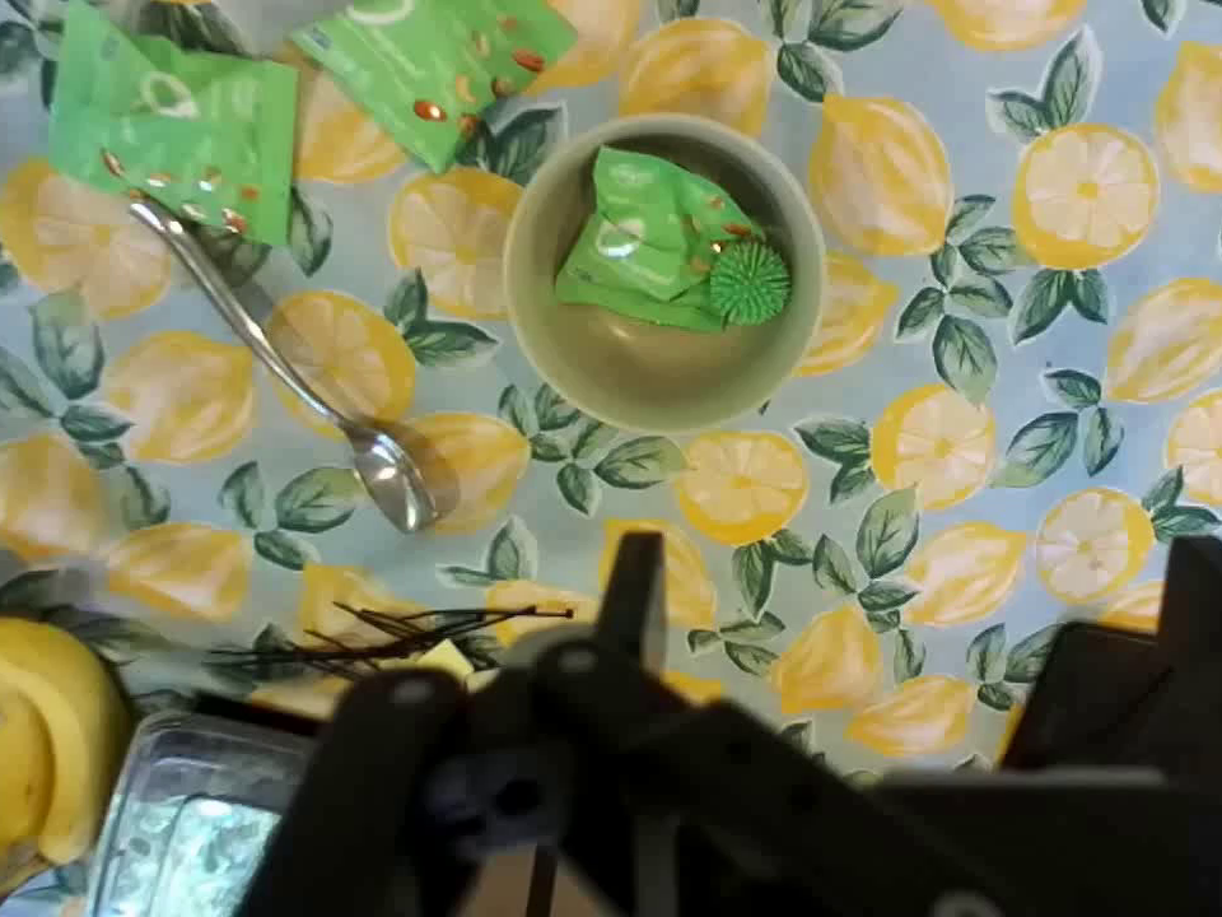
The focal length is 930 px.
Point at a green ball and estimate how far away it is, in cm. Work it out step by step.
Location: (749, 282)
Endpoints: (750, 241), (750, 324)
Apparent size = 324 − 241 = 83 px
Actual size ≈ 3.9 cm
Depth = focal length × actual size ÷ apparent size = 930 × 3.9 ÷ 83 = 43.7 cm
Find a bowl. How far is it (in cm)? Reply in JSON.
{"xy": [665, 380], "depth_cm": 47.9}
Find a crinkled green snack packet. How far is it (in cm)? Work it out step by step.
Location: (172, 119)
Endpoints: (153, 196), (199, 53)
Apparent size = √((199 − 153)² + (196 − 53)²) = 150 px
Actual size ≈ 7.1 cm
Depth = focal length × actual size ÷ apparent size = 930 × 7.1 ÷ 150 = 44.0 cm
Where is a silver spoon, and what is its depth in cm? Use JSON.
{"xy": [387, 469], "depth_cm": 49.5}
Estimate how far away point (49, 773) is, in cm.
52.1
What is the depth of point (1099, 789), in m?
0.10
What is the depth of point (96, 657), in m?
0.52
